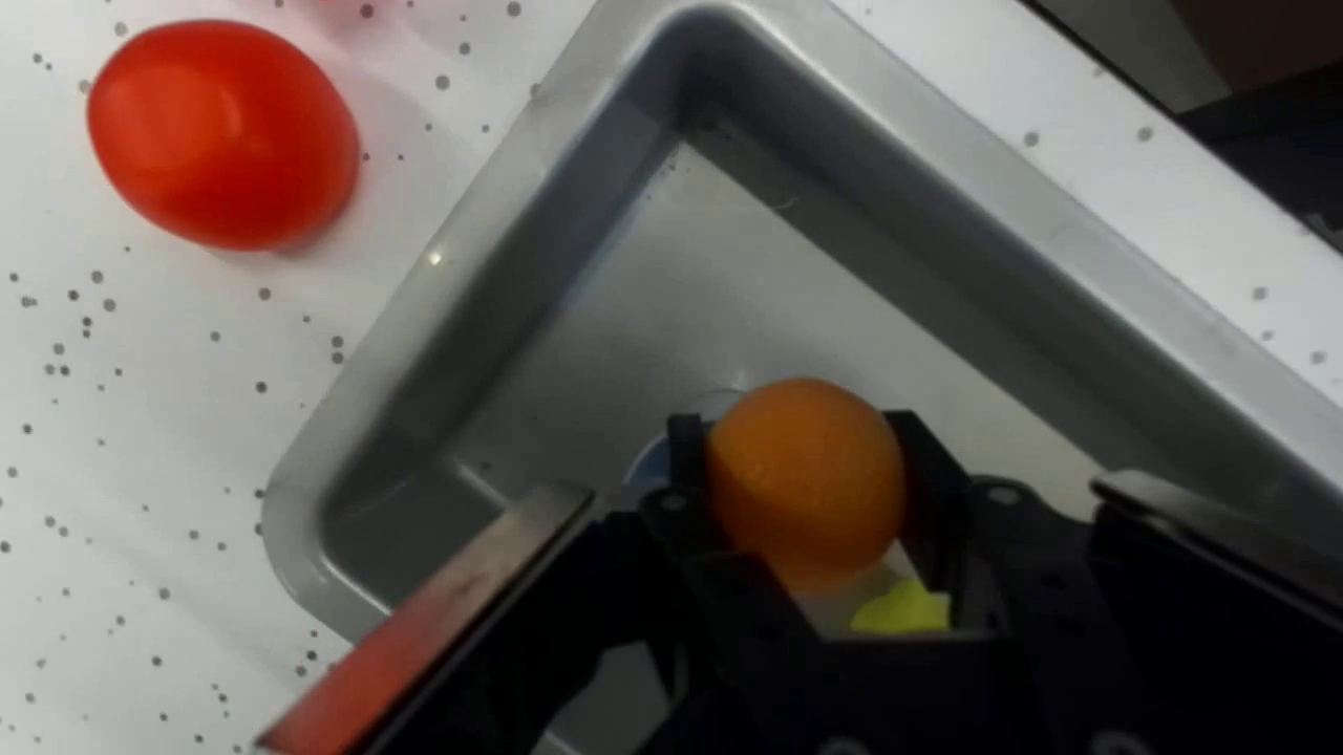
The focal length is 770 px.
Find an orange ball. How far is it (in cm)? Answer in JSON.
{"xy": [804, 459], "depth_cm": 14.2}
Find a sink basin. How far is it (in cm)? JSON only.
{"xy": [743, 218], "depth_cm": 23.1}
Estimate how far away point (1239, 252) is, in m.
0.166
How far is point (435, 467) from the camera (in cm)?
23.9
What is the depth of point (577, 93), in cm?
17.2
